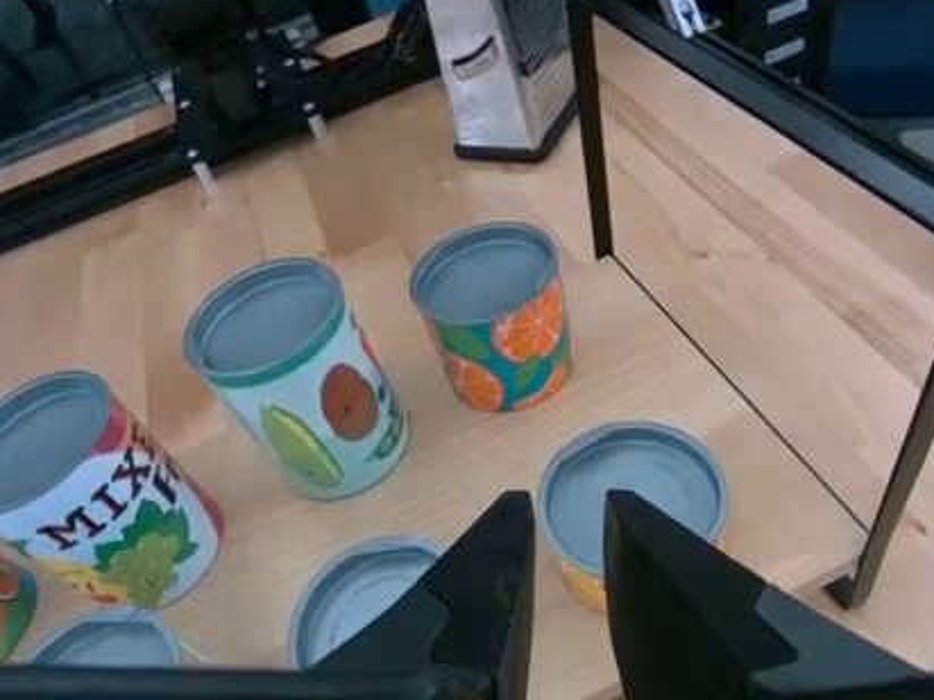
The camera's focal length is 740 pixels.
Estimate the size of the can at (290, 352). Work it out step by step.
True span ≈ 10.3 cm
Edges: (232, 279), (388, 474)
Span in the image = √((388 - 232)² + (474 - 279)²) = 250 px
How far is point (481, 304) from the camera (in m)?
0.308
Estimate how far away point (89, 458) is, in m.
0.251
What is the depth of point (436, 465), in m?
0.321
